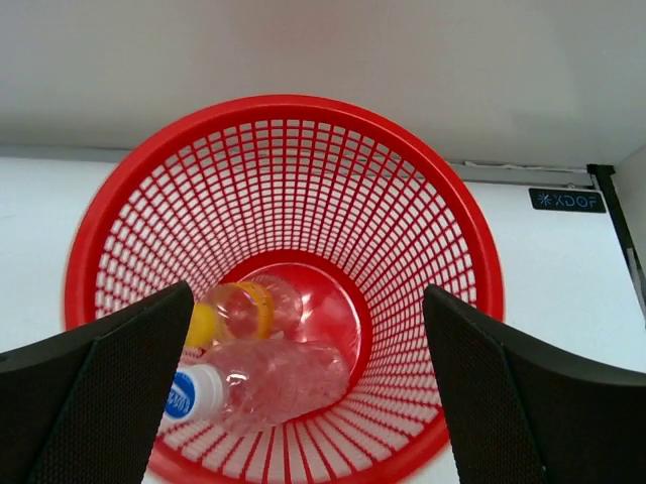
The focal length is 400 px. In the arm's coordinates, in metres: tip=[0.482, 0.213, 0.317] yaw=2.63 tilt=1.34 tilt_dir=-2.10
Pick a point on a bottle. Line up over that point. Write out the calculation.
Bottle: at (277, 393)
Going straight down, the gripper lands at: (299, 367)
Error right in the picture: about -0.016 m
Error up in the picture: about -0.021 m
Picture right, in the arm's axes = (cos(yaw), sin(yaw)) = (cos(2.63), sin(2.63)) = (-0.872, 0.490)
Picture up, in the arm's axes = (-sin(yaw), cos(yaw)) = (-0.490, -0.872)
Move = error right * picture right + error up * picture up = -0.016 * (-0.872, 0.490) + (-0.021) * (-0.490, -0.872) = (0.024, 0.010) m
Goal = tip + move = (0.482, 0.213) + (0.024, 0.010) = (0.506, 0.223) m
Distance to move = sqrt(0.024^2 + 0.010^2) = 0.026 m
Lined up before moving (within 0.02 m)? 0.026 >= 0.02, so no
